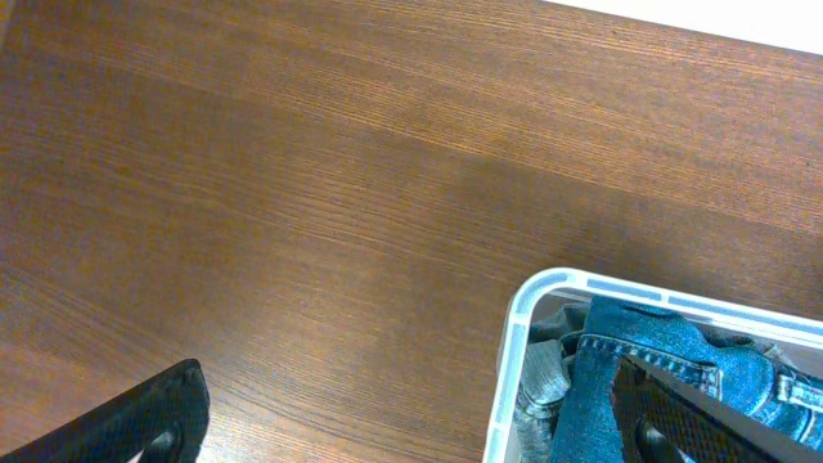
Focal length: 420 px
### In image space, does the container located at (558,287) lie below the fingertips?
no

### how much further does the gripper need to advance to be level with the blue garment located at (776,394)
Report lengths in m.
0.095 meters

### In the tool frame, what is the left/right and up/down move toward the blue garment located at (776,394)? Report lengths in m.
0.200 meters to the right / 0.107 meters down

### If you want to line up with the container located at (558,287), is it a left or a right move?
right

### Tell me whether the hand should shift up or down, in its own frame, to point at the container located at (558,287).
down

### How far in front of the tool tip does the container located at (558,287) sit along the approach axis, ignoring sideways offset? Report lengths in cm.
11.5 centimeters

